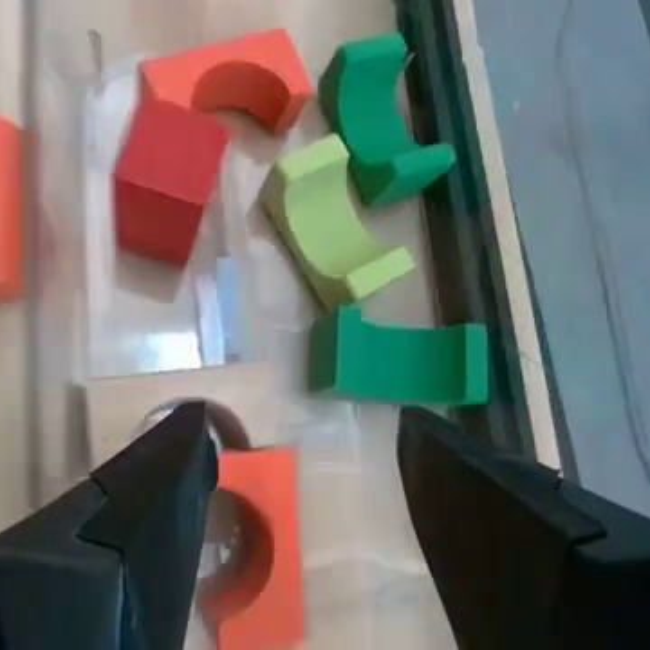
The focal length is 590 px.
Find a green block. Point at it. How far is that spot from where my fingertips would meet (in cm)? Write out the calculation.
Where the fingertips would meet: pixel (310, 430), depth ≈ 10.9 cm
Green block: pixel (396, 165), depth ≈ 23.3 cm
Forward = object depth - fingertip depth = 23.3 - 10.9 = 12.4 cm
Right of the fingertips ≈ 4.6 cm
Down from the fingertips ≈ -8.4 cm
Distance = √(forward² + right² + down²) = √(12.4² + 4.6² + (-8.4)²) = 15.7 cm
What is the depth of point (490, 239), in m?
0.256
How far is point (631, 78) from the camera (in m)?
1.481
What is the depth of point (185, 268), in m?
0.237
